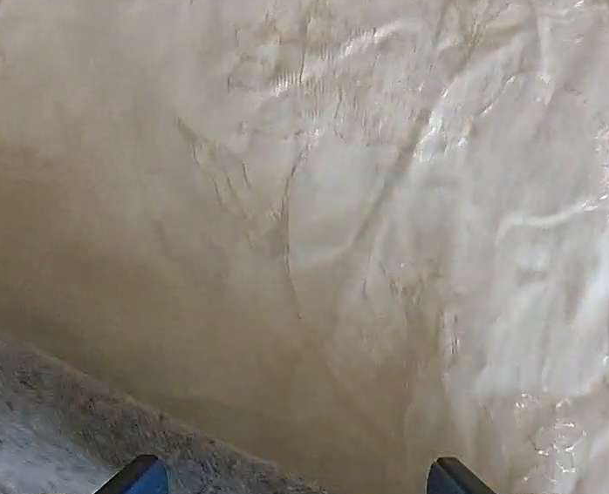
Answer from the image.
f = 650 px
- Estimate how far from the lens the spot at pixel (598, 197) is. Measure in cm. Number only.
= 25.2
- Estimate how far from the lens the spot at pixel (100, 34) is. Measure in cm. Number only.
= 22.3
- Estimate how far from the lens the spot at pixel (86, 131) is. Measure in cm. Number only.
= 21.1
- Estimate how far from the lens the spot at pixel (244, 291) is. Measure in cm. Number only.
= 20.8
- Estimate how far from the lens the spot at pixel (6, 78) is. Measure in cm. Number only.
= 21.0
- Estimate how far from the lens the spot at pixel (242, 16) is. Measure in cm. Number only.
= 23.7
